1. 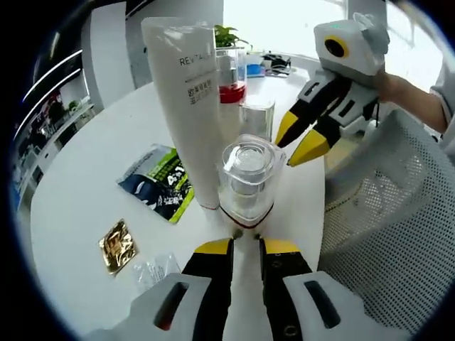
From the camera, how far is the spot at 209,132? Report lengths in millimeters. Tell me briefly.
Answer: Depth: 91 mm.
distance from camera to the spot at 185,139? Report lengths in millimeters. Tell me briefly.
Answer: 81 mm.
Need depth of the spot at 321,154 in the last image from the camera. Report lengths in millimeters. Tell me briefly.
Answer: Looks like 136 mm.
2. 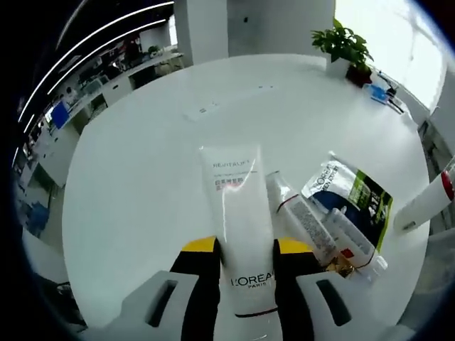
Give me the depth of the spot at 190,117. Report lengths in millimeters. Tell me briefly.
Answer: About 301 mm from the camera.
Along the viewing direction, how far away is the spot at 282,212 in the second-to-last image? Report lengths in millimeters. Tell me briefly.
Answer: I'd say 178 mm.
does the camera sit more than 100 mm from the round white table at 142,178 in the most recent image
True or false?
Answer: True.
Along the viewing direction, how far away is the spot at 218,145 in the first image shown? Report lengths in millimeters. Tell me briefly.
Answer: Approximately 105 mm.
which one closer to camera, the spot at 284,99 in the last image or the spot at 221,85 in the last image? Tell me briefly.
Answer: Pretty sure it's the spot at 284,99 in the last image.
